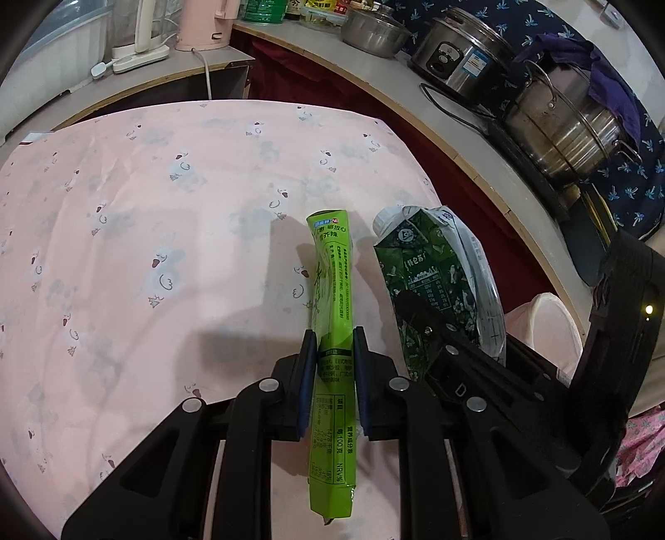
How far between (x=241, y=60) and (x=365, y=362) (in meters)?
0.60

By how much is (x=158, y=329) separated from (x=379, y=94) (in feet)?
1.40

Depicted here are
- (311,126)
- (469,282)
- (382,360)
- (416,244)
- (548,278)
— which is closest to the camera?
(382,360)

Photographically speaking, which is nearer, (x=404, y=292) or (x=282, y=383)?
(x=282, y=383)

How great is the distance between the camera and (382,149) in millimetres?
287

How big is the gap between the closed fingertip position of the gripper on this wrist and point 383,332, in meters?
0.07

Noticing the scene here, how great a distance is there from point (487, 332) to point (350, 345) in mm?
78

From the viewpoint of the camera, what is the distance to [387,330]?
7.30 inches

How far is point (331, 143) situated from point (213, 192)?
0.14 metres

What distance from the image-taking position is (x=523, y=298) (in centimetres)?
39.1

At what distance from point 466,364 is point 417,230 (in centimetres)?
8.4

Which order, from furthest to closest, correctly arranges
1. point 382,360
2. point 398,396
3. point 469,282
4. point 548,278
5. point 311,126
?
point 548,278, point 311,126, point 469,282, point 382,360, point 398,396

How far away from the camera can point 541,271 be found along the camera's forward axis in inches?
12.72

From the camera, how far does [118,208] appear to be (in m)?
0.15

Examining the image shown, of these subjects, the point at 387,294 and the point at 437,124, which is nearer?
the point at 387,294

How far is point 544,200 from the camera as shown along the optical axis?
40.4 cm

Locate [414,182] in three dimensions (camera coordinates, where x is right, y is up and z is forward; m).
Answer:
(0.095, 0.102, 0.278)

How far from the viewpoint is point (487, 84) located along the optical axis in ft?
1.50

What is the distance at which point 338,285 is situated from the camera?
12.3 centimetres

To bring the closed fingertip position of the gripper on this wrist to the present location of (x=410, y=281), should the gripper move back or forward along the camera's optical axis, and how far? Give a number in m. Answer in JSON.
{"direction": "forward", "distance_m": 0.020}

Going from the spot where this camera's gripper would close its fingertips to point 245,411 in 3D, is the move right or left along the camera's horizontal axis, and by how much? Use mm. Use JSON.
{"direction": "left", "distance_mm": 25}

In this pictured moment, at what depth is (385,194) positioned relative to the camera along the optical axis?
251 mm

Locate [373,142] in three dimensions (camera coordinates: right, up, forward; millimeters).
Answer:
(49, 158, 289)

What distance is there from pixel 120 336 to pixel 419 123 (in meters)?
0.43

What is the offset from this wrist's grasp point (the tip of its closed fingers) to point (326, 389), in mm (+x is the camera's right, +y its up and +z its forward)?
(-3, -15, -32)

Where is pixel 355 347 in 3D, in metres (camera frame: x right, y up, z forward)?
(0.009, -0.032, 0.102)

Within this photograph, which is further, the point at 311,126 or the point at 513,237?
the point at 513,237
